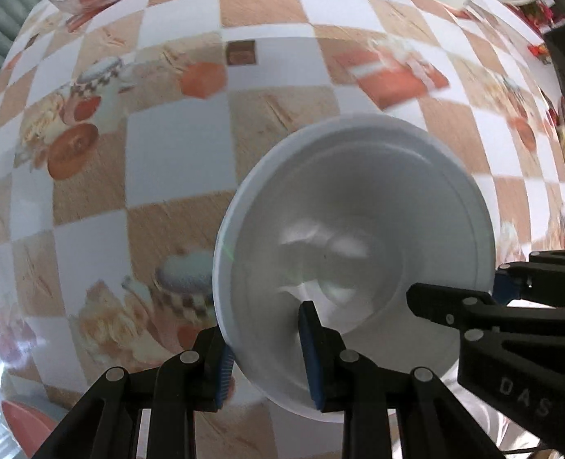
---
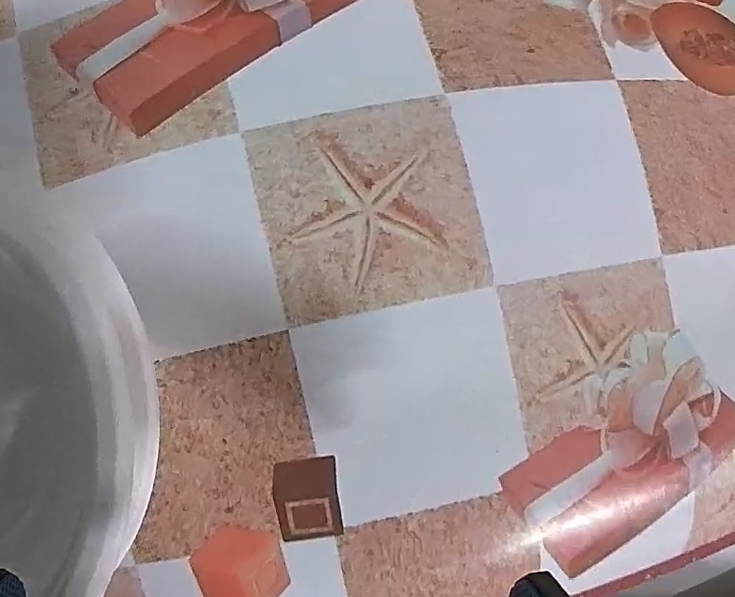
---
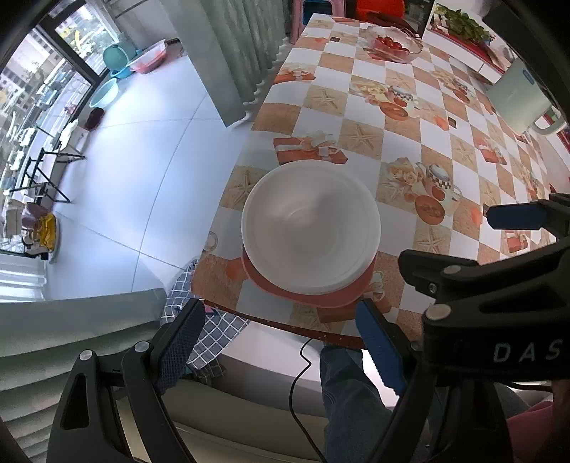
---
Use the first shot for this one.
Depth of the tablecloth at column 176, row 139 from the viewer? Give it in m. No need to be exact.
0.11 m
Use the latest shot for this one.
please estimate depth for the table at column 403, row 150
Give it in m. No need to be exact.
0.26 m
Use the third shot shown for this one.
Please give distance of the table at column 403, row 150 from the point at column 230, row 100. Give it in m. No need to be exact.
0.80 m
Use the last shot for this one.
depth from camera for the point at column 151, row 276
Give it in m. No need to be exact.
0.87 m
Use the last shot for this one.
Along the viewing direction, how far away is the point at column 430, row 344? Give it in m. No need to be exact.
0.05 m
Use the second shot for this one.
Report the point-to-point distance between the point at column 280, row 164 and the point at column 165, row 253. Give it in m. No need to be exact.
0.04 m
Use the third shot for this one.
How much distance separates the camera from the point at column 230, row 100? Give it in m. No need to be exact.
0.78 m
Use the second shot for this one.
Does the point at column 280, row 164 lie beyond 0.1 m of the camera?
yes
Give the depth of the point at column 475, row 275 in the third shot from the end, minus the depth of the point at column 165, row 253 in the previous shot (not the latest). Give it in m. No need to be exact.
-0.05 m
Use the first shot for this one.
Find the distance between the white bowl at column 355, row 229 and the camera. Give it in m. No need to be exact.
0.12 m
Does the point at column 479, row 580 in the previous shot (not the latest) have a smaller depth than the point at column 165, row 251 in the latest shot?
yes
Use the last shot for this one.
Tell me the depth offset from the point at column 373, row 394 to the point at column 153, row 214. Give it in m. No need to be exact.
0.58 m
